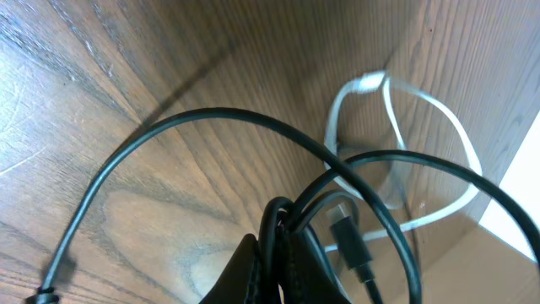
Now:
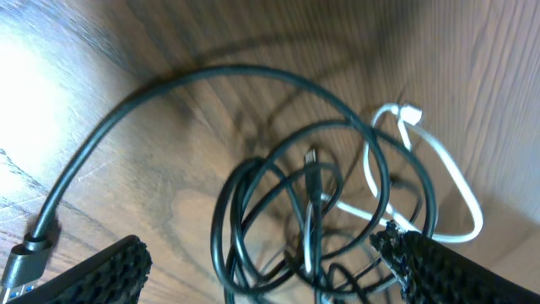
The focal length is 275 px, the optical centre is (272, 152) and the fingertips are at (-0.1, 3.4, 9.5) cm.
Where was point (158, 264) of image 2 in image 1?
[89, 270]
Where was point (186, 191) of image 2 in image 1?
[120, 192]
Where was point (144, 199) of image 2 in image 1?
[71, 201]
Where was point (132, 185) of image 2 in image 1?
[55, 186]
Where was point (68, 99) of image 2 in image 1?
out of view
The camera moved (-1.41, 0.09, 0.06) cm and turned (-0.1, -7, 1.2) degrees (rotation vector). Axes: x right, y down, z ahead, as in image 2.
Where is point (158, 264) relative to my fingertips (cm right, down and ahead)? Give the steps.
Same point in image 1: (89, 270)
Lens distortion: small
Without the rotation = (89, 270) rotated by (0.1, 7, -1.2) degrees = (136, 265)
Shift in x = 136 - 158 = -22 px
Pixels from centre = 136 - 272 = -136 px
Depth = (focal length × move right - pixels from centre × move ahead) / shift = (275 × (-1.41) - (-136) × 0.06) / (-22) = (-387.75 - (-8.16)) / (-22) = -379.59 / (-22) = 17.3 cm
Right of the camera = (x - centre x) × depth / focal length = (158 - 272) × 17.3 / 275 = -7.2 cm
Down from the camera = (y - centre y) × depth / focal length = (264 - 152) × 17.3 / 275 = 7.0 cm
From the fingertips = (right, down, depth) - fingertips = (-7.2, 7.0, 17.3) - (-0.1, 3.4, 9.5) = (-7.1, 3.6, 7.8) cm
Would closing now pinch that exact spot? no
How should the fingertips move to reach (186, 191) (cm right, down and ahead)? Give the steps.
Same point in image 1: (120, 192)
Lens distortion: small
Without the rotation = (120, 192) rotated by (0.1, 7, -1.2) degrees = (162, 192)
Shift in x = 162 - 186 = -24 px
Pixels from centre = 162 - 272 = -110 px
Depth = (focal length × move right - pixels from centre × move ahead) / shift = (275 × (-1.41) - (-110) × 0.06) / (-24) = (-387.75 - (-6.6)) / (-24) = -381.15 / (-24) = 15.9 cm
Right of the camera = (x - centre x) × depth / focal length = (186 - 272) × 15.9 / 275 = -5.0 cm
Down from the camera = (y - centre y) × depth / focal length = (191 - 152) × 15.9 / 275 = 2.3 cm
From the fingertips = (right, down, depth) - fingertips = (-5.0, 2.3, 15.9) - (-0.1, 3.4, 9.5) = (-4.9, -1.1, 6.4) cm
Would closing now pinch that exact spot? no
